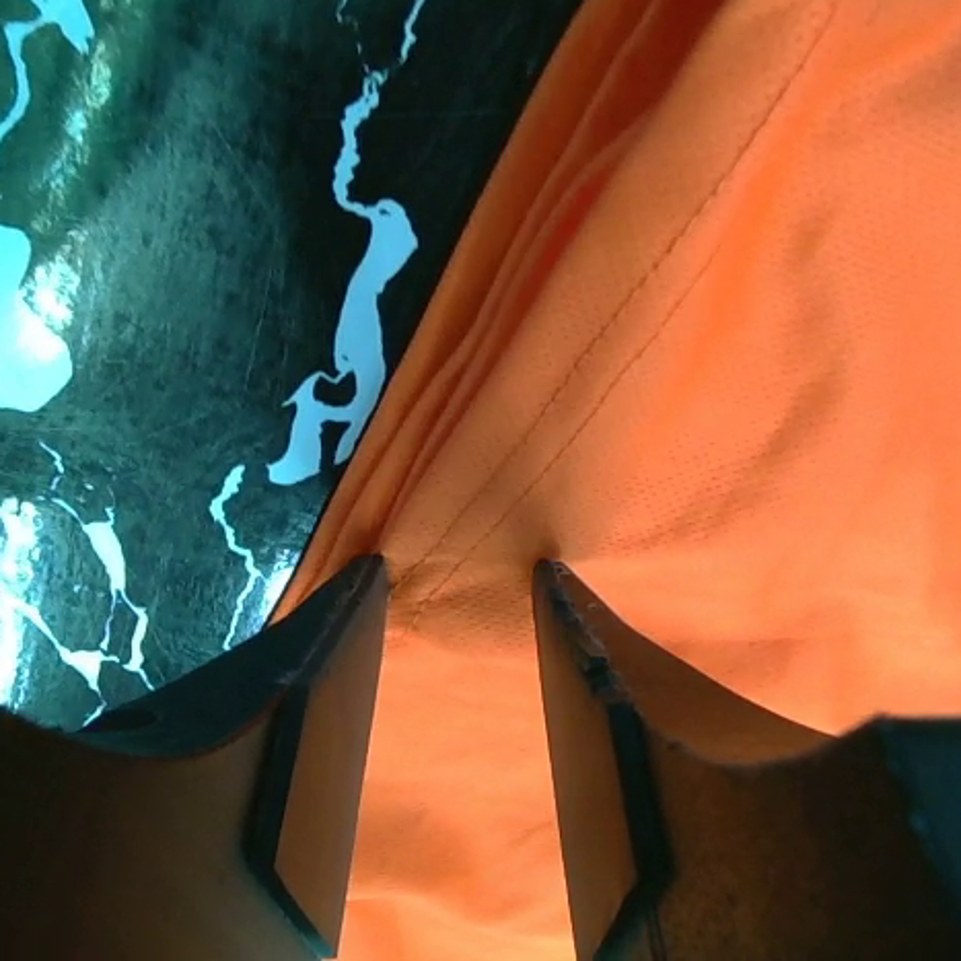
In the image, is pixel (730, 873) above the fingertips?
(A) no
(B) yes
A
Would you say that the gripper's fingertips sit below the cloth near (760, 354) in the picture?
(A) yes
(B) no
A
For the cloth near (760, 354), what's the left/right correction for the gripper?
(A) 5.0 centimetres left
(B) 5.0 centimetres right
B
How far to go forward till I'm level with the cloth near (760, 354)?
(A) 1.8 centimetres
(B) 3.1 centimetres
A
